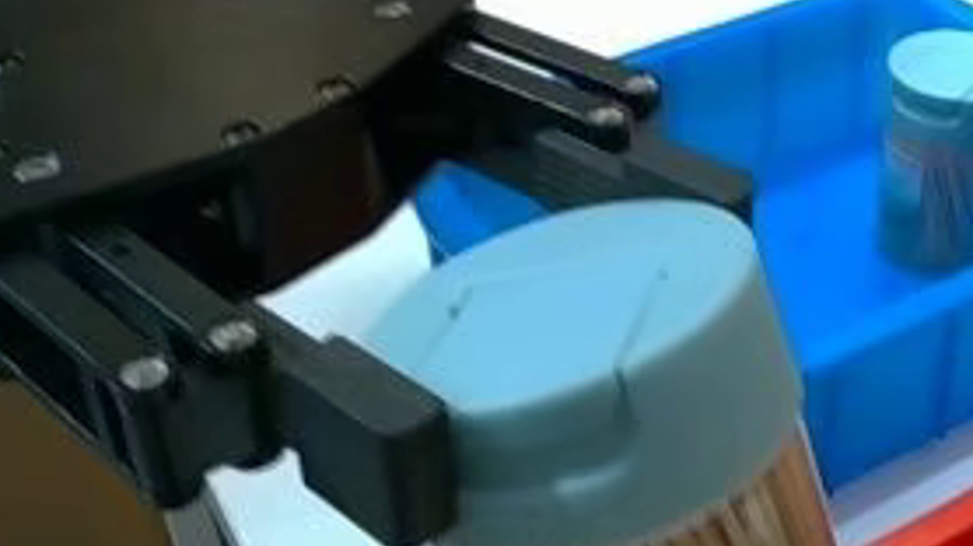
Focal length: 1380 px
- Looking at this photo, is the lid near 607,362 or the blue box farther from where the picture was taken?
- the blue box
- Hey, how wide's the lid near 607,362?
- 37 mm
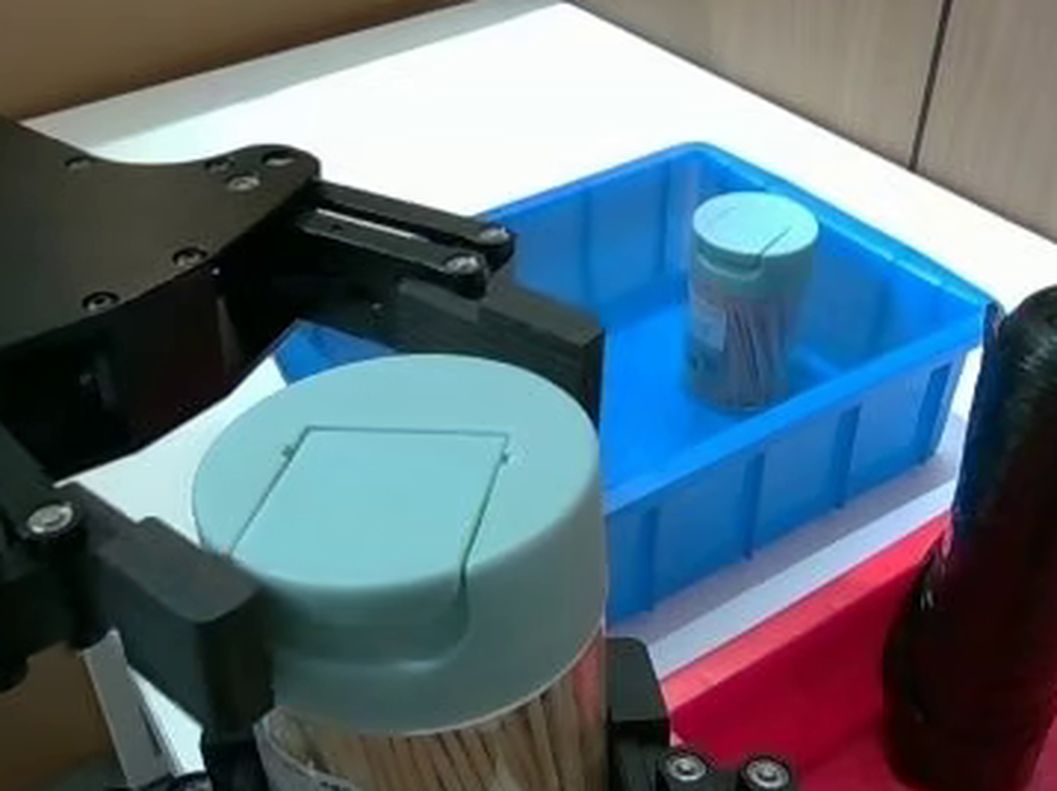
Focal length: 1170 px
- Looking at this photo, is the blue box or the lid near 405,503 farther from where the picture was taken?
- the blue box
